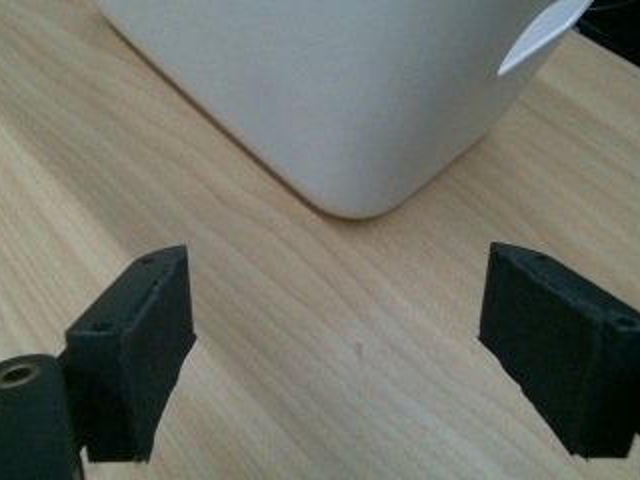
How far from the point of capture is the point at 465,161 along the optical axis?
0.271 meters

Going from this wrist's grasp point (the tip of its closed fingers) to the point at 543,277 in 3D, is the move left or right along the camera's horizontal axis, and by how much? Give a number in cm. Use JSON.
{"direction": "right", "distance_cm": 3.8}

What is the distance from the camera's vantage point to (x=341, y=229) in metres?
0.223

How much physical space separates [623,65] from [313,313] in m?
0.371

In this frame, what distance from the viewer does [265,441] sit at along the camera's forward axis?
16.2 centimetres

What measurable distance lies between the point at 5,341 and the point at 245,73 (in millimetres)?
147

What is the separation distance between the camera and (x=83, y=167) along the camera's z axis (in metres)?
0.211

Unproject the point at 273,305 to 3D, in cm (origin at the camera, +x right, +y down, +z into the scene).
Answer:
(-2.1, 2.9, 19.2)

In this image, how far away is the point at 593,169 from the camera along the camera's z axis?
0.294 meters

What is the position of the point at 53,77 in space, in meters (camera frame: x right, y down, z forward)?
(-0.152, -0.093, 0.239)

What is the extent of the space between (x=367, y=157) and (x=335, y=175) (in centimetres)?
2.0

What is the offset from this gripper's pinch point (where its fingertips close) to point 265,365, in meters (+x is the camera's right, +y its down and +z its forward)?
(-0.026, 0.045, 0.064)

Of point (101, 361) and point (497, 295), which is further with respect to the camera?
point (497, 295)

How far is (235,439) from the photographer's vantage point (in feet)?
0.524

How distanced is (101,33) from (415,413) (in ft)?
0.933

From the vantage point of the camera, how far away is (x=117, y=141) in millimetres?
224

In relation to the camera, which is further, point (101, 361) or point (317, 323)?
point (317, 323)

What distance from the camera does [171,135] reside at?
23.4cm

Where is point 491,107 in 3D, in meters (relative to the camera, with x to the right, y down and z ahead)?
(0.083, -0.065, 0.217)

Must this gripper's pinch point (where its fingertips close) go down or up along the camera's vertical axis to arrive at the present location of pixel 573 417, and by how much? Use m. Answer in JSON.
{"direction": "down", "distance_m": 0.023}

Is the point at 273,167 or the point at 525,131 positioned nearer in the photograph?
the point at 273,167

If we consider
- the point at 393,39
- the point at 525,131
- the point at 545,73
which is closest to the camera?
the point at 393,39

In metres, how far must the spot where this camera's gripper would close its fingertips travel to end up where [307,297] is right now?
0.088

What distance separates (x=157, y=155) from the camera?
0.224 meters

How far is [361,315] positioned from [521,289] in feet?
0.381

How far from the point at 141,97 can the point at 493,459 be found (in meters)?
0.251

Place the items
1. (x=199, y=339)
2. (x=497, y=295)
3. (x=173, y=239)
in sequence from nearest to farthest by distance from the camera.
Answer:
(x=497, y=295) < (x=199, y=339) < (x=173, y=239)
